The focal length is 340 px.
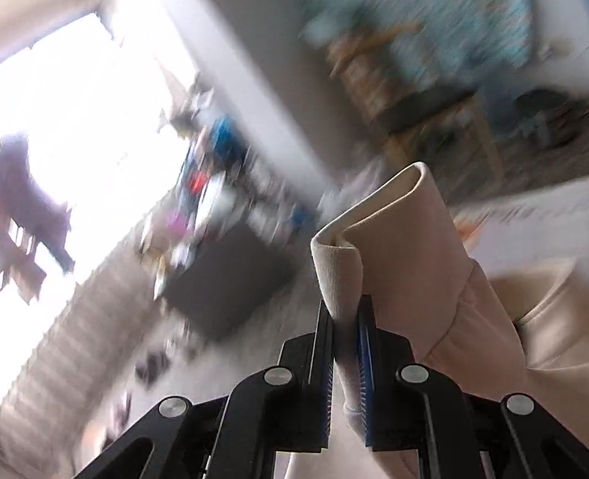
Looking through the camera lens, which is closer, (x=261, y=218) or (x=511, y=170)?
(x=511, y=170)

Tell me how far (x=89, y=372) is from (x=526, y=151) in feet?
9.647

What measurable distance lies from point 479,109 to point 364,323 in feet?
4.116

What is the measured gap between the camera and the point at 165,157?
8.353ft

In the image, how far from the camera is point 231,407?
70 millimetres

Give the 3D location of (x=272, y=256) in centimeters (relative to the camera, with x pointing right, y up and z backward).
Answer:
(-9.9, -7.6, -156.0)

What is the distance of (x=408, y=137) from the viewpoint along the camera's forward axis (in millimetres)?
1127

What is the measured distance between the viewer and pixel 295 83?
157.5 cm

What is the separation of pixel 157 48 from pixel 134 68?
370mm

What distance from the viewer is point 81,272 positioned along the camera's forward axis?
2.056m

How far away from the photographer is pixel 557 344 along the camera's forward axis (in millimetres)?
246

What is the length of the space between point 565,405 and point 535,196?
1.187 ft

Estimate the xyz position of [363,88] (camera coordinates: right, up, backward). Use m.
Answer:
(0.317, 0.728, -1.528)

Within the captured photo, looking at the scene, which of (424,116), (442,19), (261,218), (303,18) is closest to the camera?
(424,116)

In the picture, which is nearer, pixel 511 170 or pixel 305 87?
pixel 511 170

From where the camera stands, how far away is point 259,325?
1.501 m

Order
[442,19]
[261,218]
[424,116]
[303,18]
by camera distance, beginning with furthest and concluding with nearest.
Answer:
[261,218] > [303,18] > [442,19] > [424,116]

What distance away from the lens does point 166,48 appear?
6.779 feet

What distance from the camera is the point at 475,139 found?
5.111 feet

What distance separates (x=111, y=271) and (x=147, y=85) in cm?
147.5

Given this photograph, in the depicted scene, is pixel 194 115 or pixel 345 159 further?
pixel 194 115

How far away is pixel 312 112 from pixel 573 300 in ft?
5.176

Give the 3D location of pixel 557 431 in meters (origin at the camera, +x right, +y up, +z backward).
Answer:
(0.054, -0.043, -0.049)
